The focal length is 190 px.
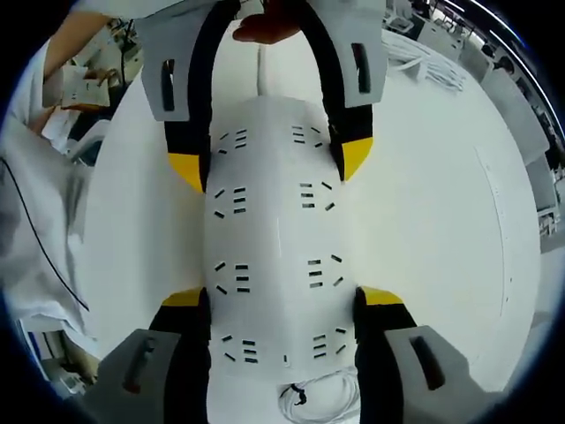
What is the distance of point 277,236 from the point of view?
99 millimetres

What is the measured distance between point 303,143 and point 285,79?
119 mm

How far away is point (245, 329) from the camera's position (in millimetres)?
87

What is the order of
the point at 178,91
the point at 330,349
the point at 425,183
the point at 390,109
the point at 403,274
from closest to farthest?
1. the point at 178,91
2. the point at 330,349
3. the point at 403,274
4. the point at 425,183
5. the point at 390,109

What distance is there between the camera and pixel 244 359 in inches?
3.22

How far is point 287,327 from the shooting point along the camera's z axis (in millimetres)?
85

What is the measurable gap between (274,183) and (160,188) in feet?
0.358

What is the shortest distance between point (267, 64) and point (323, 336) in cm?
28.3

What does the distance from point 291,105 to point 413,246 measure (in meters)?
0.152

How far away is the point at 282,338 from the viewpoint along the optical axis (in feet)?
0.274

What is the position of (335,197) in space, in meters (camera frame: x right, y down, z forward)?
(0.034, -0.008, 0.116)

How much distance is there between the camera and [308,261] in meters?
0.098

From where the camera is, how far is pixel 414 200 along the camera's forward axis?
13.7 centimetres

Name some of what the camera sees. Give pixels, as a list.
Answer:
- coiled white cable (320, 396)

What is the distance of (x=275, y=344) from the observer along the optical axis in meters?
0.083

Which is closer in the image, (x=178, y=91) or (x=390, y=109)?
(x=178, y=91)

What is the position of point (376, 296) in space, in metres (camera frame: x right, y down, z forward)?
(0.051, 0.046, 0.084)

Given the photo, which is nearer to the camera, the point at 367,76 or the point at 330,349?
the point at 367,76
